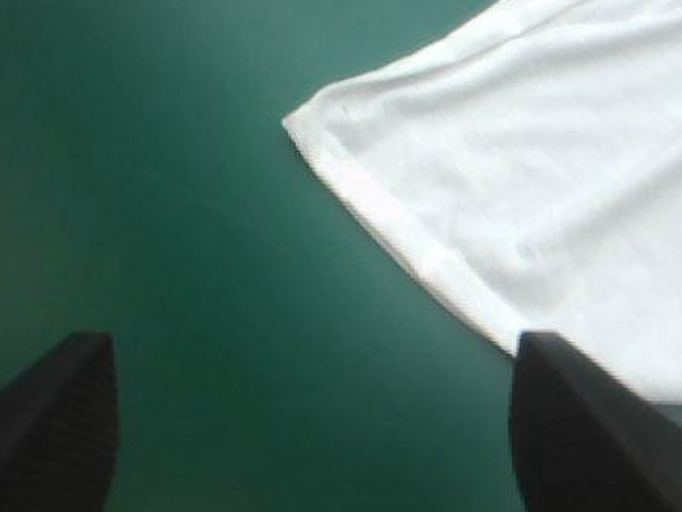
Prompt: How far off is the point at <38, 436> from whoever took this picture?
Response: about 3.6 in

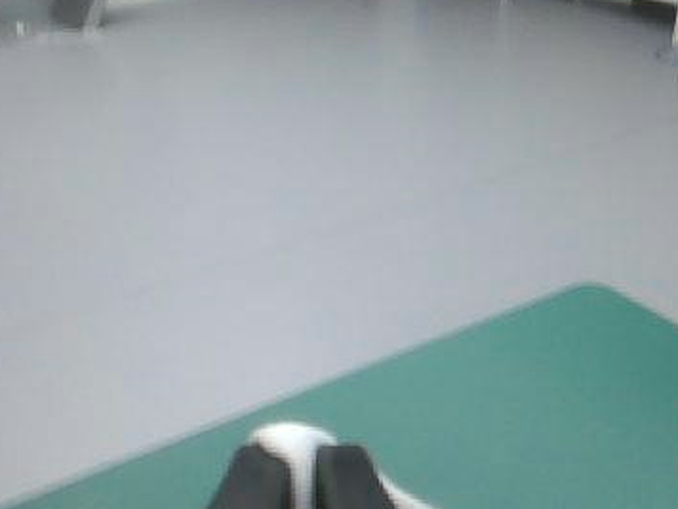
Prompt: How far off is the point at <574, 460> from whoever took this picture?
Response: about 35.1 in

